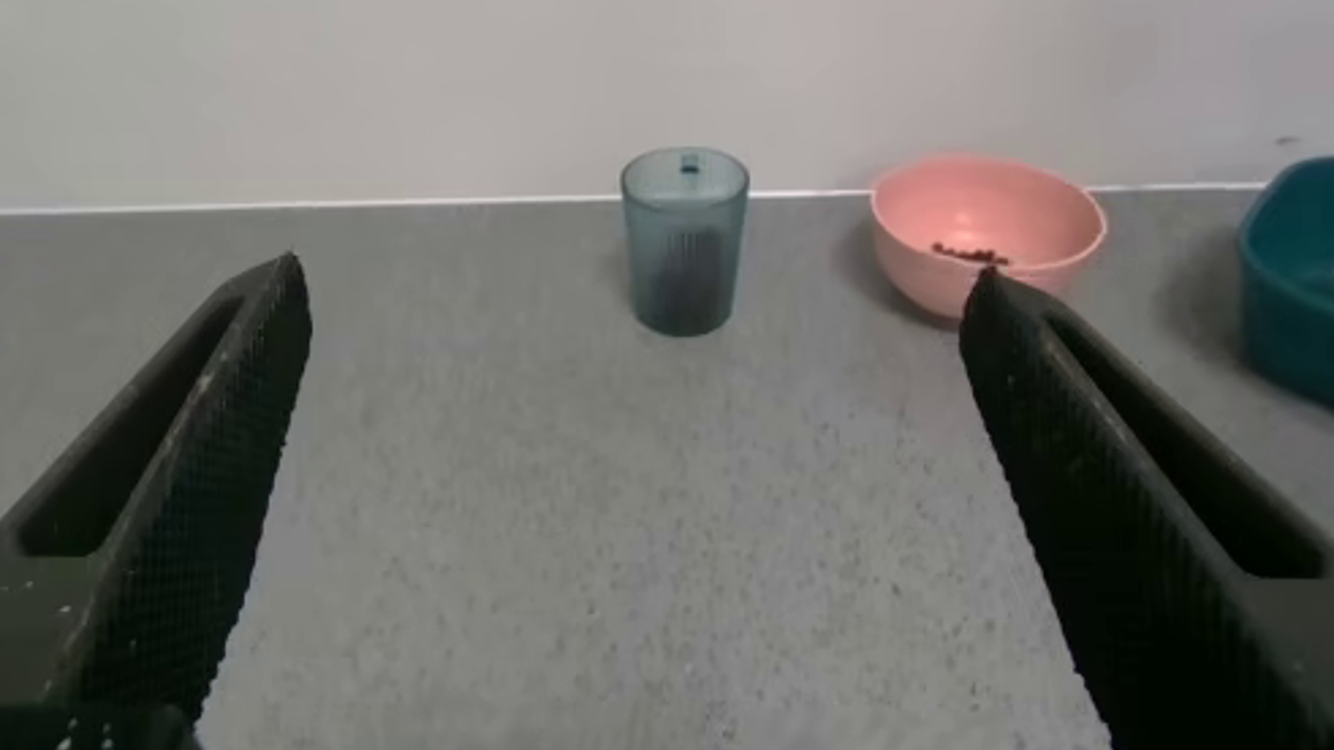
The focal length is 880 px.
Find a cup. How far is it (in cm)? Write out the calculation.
Pixel: (683, 240)
Edge pixels: (686, 148), (686, 335)
Size in pixels = 335 − 148 = 187 px
Actual size ≈ 13.1 cm
Depth = focal length × actual size ÷ size in pixels = 880 × 13.1 ÷ 187 = 61.6 cm
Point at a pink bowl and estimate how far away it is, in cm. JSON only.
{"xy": [987, 232], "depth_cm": 64.1}
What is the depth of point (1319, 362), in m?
0.498
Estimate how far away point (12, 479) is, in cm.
56.1
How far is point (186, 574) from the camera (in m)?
0.084
